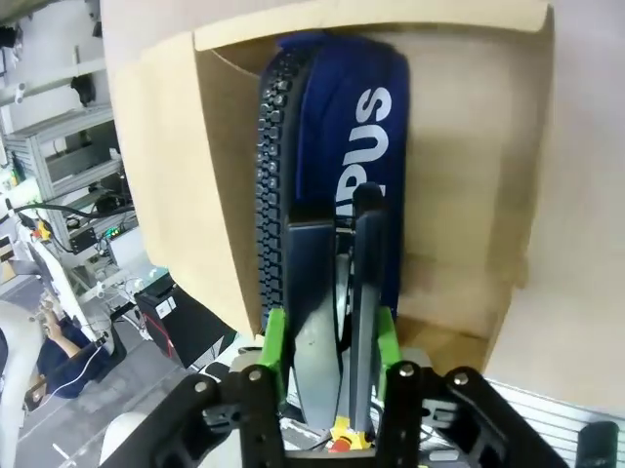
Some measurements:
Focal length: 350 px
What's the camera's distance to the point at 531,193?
The point at 531,193 sits about 19.2 centimeters away.
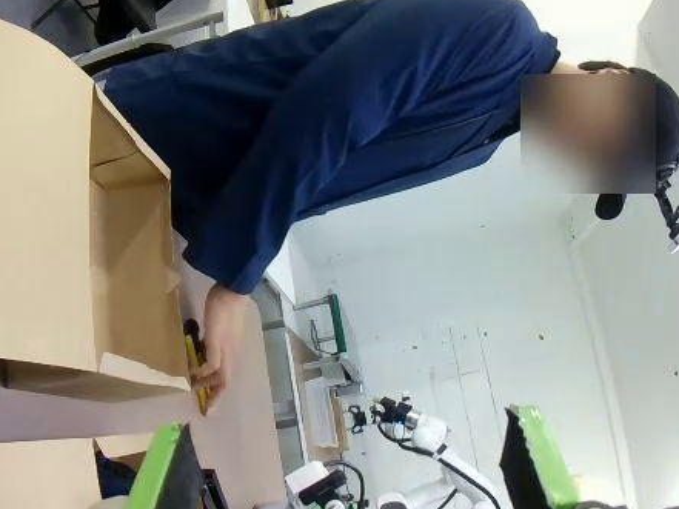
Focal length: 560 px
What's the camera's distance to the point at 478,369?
The point at 478,369 sits about 345.6 centimeters away.
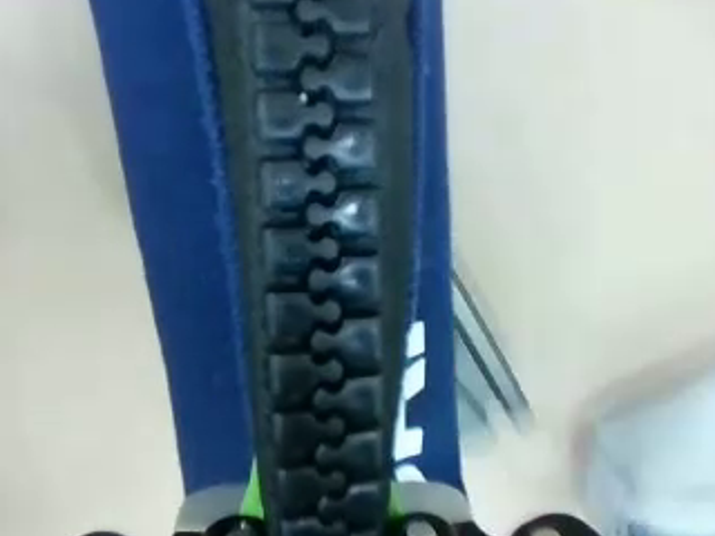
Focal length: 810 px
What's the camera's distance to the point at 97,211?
The point at 97,211 sits about 27.3 centimeters away.
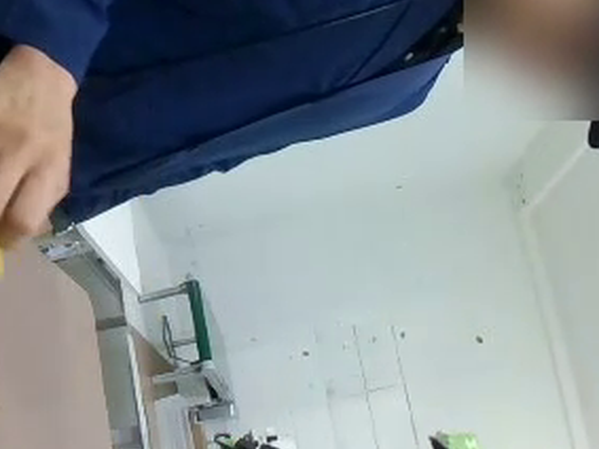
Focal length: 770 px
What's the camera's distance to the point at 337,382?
The point at 337,382 sits about 354.1 centimeters away.
